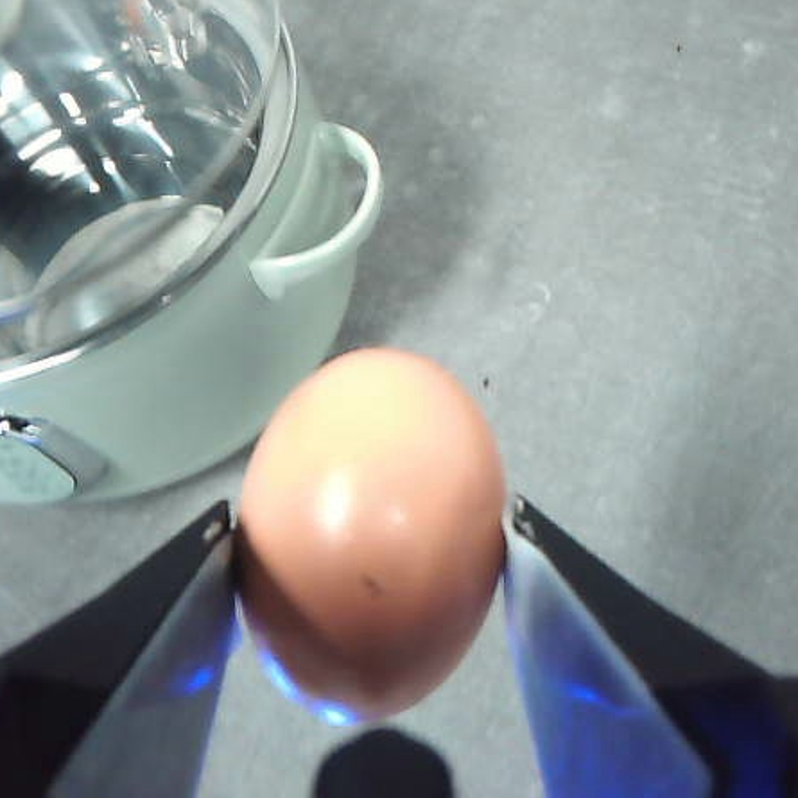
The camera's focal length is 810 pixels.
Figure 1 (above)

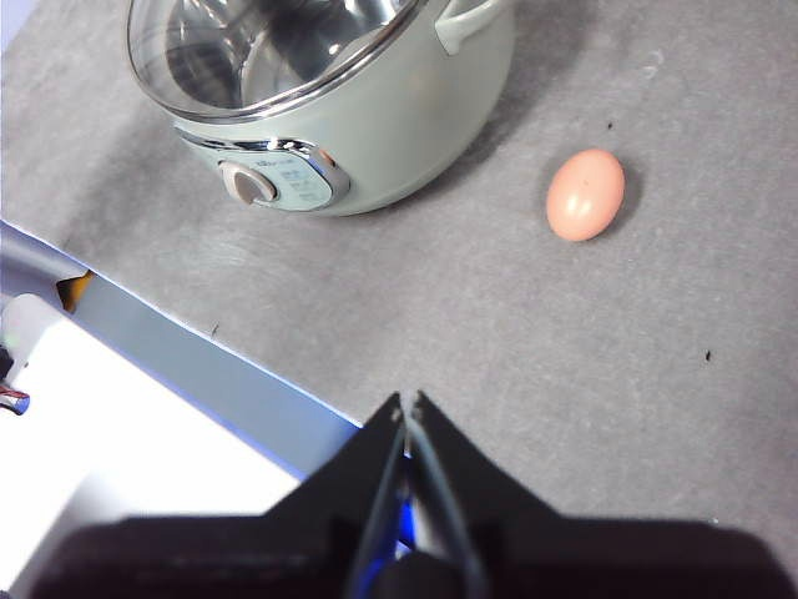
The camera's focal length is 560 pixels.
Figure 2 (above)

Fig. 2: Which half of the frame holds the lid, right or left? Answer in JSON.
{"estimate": "left"}

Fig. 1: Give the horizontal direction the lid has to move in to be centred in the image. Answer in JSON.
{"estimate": "right"}

